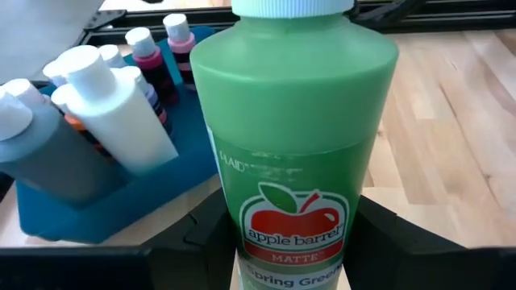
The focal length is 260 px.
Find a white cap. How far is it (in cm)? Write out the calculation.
Position in the image: (139, 36)
Edges: (134, 28), (148, 56)
Size in pixels = √((148 - 134)² + (56 - 28)²) = 31 px
Real size ≈ 3.4 cm
Distance = focal length × real size / size in pixels = 260 × 3.4 / 31 = 28.5 cm
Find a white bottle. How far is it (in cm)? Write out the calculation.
Position in the image: (110, 105)
Edges: (91, 132), (137, 88)
Size in pixels = √((137 - 91)² + (132 - 88)²) = 64 px
Real size ≈ 4.7 cm
Distance = focal length × real size / size in pixels = 260 × 4.7 / 64 = 19.1 cm
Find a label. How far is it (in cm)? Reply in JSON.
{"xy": [291, 192], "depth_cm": 6.1}
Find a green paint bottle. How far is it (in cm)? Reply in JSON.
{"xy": [293, 71], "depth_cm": 4.7}
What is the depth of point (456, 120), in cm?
32.4
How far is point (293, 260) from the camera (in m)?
0.07
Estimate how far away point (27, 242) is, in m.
0.27
